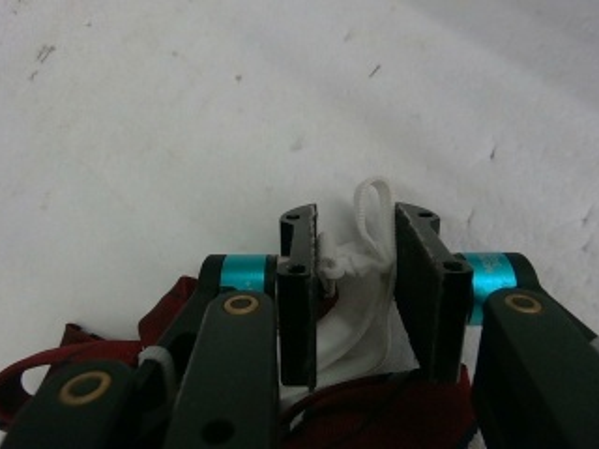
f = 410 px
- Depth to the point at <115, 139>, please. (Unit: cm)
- The camera is separated from the point at <115, 139> by 14 cm.
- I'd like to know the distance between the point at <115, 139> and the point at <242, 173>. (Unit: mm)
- From the point at <115, 139> to the point at <242, 173> it is 50 mm.
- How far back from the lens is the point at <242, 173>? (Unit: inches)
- The camera sees the point at <242, 173> at a depth of 5 in.
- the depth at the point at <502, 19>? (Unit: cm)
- The point at <502, 19> lies at roughly 11 cm from the camera.
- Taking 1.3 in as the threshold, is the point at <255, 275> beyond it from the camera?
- yes
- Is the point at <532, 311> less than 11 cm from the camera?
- yes
